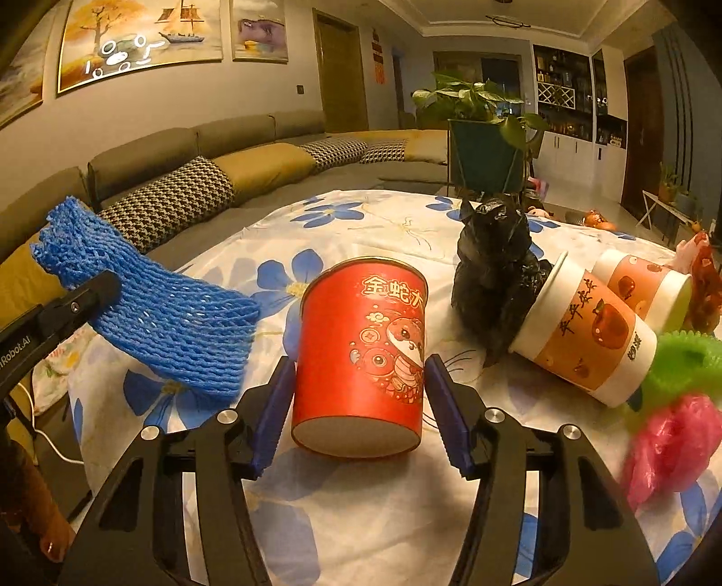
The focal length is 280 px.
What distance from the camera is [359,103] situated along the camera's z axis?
2.842 meters

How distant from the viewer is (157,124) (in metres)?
1.080

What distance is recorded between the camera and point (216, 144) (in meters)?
1.293

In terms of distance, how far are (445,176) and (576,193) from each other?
2737 mm

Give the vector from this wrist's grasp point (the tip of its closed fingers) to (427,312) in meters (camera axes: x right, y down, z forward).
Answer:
(0.046, -0.024, 0.064)

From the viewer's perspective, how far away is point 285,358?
11.1cm

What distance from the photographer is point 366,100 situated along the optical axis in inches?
115.06

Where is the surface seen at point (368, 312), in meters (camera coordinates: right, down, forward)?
(0.003, 0.007, 0.116)

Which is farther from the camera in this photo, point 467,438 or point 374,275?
point 374,275

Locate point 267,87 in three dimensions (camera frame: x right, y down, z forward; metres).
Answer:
(-0.740, -1.660, 1.681)

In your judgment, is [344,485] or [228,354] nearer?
[344,485]

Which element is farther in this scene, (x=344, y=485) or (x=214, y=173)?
(x=214, y=173)

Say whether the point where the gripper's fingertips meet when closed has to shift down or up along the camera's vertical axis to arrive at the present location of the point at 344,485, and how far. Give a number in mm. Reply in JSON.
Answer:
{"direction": "down", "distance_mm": 49}

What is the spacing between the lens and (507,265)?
136 mm

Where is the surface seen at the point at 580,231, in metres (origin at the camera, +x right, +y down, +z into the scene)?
(0.331, -0.096, 0.317)

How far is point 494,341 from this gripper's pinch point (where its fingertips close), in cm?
7.3

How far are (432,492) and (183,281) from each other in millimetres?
189

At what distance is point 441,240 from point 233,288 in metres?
0.205

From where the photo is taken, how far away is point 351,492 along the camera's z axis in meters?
0.101

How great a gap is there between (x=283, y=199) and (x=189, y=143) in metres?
0.678

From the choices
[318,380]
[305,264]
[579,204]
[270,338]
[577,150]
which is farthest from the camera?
[577,150]

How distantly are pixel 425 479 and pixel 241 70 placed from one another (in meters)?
2.360

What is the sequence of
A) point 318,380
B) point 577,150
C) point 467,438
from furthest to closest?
point 577,150
point 318,380
point 467,438

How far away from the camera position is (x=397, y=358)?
10.4 cm

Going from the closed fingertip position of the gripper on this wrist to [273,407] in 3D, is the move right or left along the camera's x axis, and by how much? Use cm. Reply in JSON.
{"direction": "left", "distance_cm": 3.0}

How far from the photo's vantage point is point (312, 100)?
7.098 ft

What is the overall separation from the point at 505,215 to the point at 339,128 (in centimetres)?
310.4
